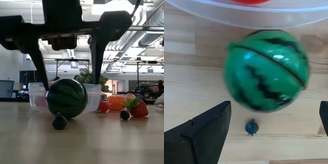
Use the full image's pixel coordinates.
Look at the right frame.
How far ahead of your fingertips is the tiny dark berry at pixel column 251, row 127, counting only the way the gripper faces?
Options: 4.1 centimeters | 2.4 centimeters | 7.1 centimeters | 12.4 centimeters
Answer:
4.1 centimeters
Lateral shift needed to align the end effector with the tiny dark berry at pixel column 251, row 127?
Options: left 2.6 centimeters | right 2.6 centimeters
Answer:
left 2.6 centimeters
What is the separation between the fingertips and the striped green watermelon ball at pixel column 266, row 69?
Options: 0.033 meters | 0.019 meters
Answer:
0.033 meters
